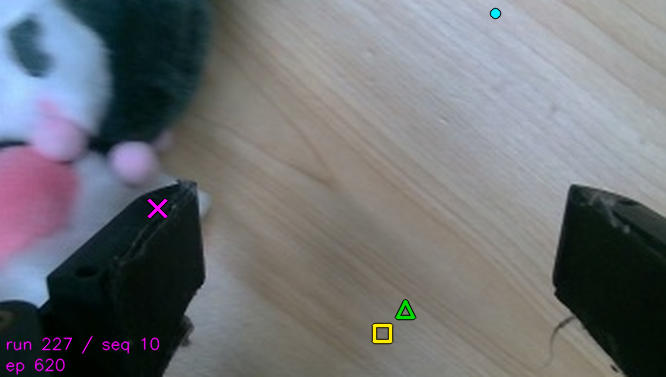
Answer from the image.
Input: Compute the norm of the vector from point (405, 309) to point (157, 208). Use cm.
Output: around 9.4cm
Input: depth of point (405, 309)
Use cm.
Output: around 15.1cm
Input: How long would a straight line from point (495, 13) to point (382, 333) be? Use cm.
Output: around 10.8cm
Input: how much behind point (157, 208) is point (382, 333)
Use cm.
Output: around 6.8cm
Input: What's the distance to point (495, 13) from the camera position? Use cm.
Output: around 14.6cm
